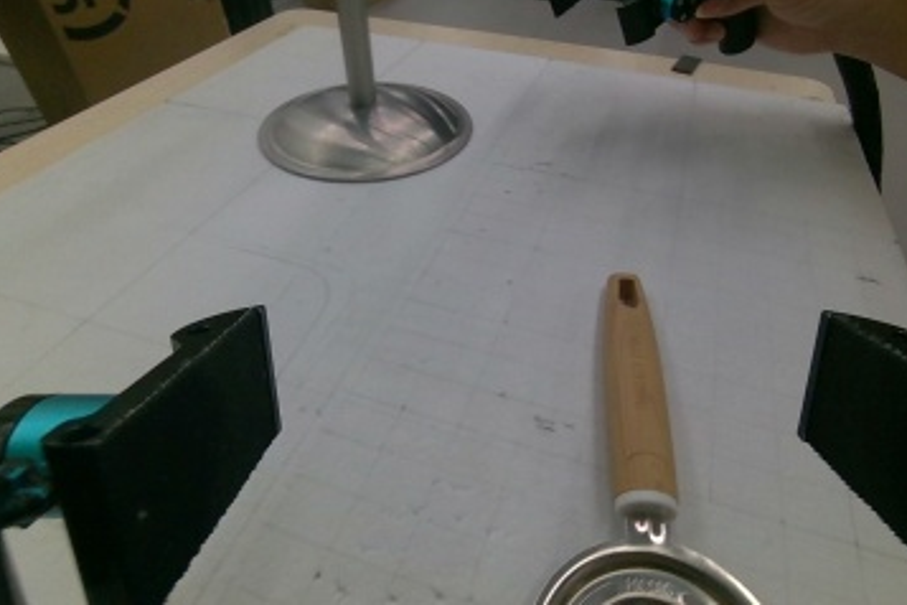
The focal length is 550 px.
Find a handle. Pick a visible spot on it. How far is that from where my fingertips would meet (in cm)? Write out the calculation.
Where the fingertips would meet: at (530, 336), depth ≈ 11.4 cm
Handle: at (638, 415), depth ≈ 19.8 cm
Forward = object depth − fingertip depth = 19.8 − 11.4 = 8.4 cm
Right of the fingertips ≈ 4.6 cm
Down from the fingertips ≈ 3.4 cm
Total distance = √(forward² + right² + down²) = √(8.4² + 4.6² + 3.4²) = 10.2 cm
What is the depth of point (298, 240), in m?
0.297
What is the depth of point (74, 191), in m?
0.324
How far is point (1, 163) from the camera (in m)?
0.345
